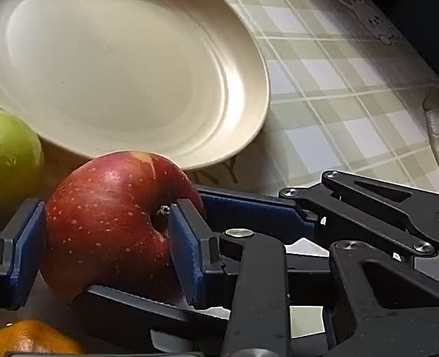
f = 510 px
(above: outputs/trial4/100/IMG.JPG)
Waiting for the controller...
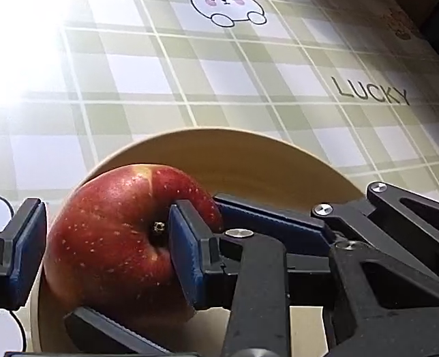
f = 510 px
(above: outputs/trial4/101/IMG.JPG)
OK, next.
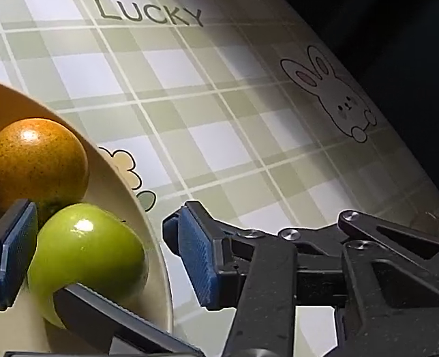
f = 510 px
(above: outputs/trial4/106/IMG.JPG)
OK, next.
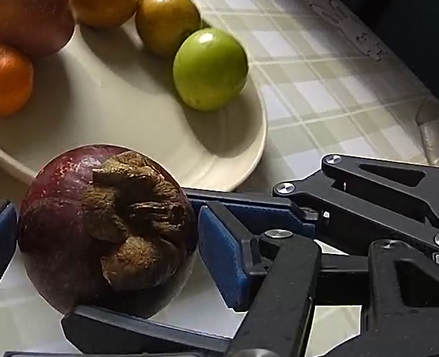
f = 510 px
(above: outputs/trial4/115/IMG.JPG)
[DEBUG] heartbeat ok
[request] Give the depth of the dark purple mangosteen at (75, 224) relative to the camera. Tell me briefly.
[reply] It's 12.8 cm away.
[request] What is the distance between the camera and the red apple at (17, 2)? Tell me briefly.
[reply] Looks like 22.8 cm.
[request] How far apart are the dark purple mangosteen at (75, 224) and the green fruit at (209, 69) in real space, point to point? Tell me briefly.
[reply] I get 18.4 cm.
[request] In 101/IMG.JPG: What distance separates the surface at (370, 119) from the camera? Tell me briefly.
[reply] The depth is 38.5 cm.
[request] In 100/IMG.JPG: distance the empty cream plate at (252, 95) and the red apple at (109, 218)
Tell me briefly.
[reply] Estimated: 17.4 cm.
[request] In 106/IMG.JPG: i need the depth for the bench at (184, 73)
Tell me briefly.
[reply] Looks like 33.2 cm.
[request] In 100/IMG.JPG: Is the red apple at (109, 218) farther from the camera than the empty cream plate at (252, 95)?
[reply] no
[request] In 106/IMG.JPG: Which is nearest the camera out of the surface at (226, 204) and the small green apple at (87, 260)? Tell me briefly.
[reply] The closer one is the small green apple at (87, 260).
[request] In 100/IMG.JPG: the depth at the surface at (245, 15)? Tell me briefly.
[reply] I'd estimate 39.7 cm.
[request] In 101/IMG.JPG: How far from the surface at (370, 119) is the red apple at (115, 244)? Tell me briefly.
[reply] Close to 28.3 cm.
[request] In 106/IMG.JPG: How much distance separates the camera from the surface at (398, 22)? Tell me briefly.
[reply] The camera is 47.0 cm from the surface at (398, 22).
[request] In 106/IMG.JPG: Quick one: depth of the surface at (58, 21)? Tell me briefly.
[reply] It's roughly 29.5 cm from the lens.
